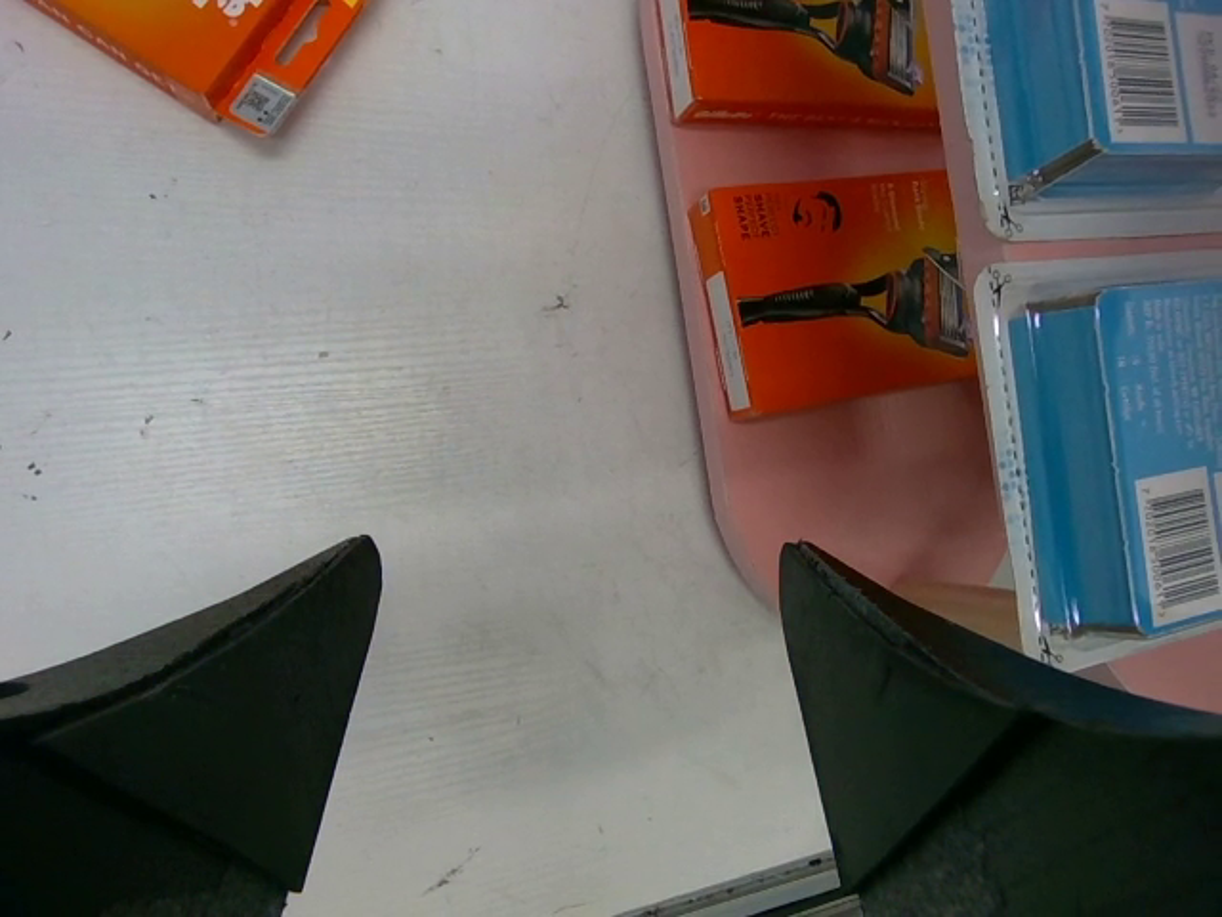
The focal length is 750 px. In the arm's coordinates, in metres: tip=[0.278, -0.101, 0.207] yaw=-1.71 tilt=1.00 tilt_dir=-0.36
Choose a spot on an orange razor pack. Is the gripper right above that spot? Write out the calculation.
Orange razor pack: pixel (239, 62)
Spot straight below the gripper: (456, 537)
Offset right in the picture ≈ -0.094 m
Offset up in the picture ≈ 0.185 m
Picture right, in the arm's axes = (cos(yaw), sin(yaw)) = (cos(-1.71), sin(-1.71)) = (-0.139, -0.990)
Picture up, in the arm's axes = (-sin(yaw), cos(yaw)) = (0.990, -0.139)
Move = offset right · picture right + offset up · picture up = -0.094 · (-0.139, -0.990) + 0.185 · (0.990, -0.139) = (0.196, 0.067) m
Goal = tip + move = (0.278, -0.101) + (0.196, 0.067) = (0.474, -0.034) m
Distance to move = √(0.196² + 0.067²) = 0.207 m
Lined up (within 0.02 m)? 0.207 ≥ 0.02, so no
